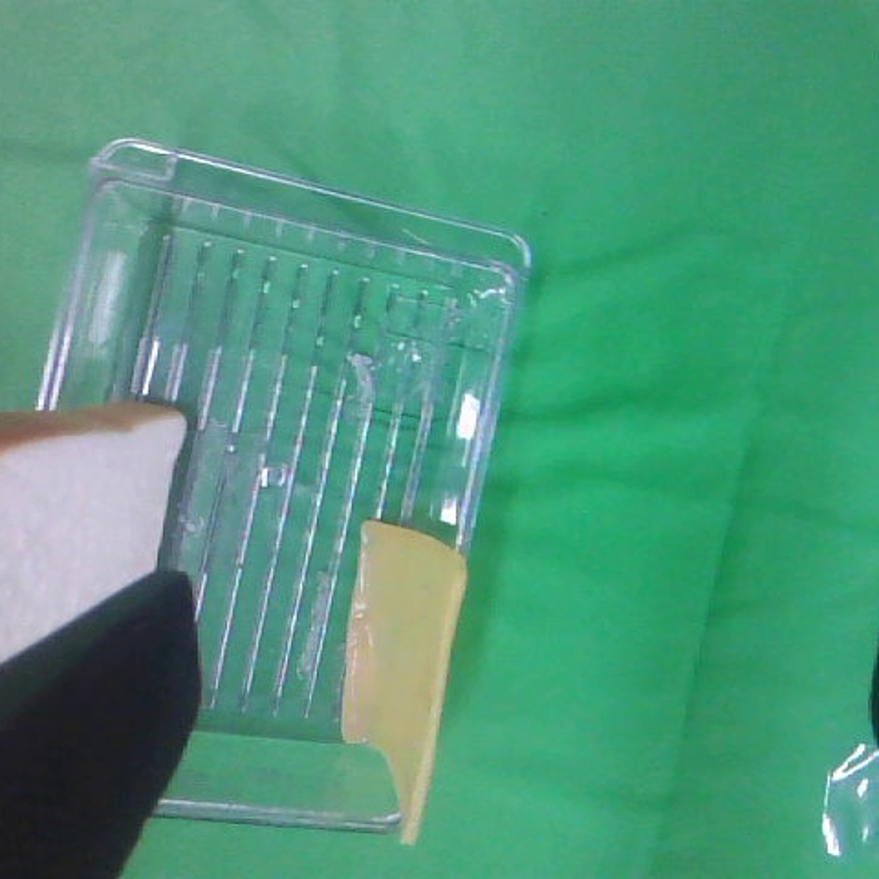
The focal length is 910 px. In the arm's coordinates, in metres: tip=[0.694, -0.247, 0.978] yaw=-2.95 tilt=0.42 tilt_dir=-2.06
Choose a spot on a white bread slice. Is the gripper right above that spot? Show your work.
White bread slice: at (63, 489)
Going straight down, the gripper lands at: (367, 466)
Offset right in the picture ~ -0.085 m
Offset up in the picture ~ 0.004 m
Picture right, in the arm's axes = (cos(yaw), sin(yaw)) = (cos(-2.95), sin(-2.95)) = (-0.982, -0.190)
Picture up, in the arm's axes = (-sin(yaw), cos(yaw)) = (0.190, -0.982)
Move = offset right * picture right + offset up * picture up = -0.085 * (-0.982, -0.190) + 0.004 * (0.190, -0.982) = (0.084, 0.012) m
New position = tip + move = (0.694, -0.247) + (0.084, 0.012) = (0.778, -0.235) m
Length of the move = sqrt(0.084**2 + 0.012**2) = 0.085 m
Lined up (within 0.02 m)? 0.085 >= 0.02, so no
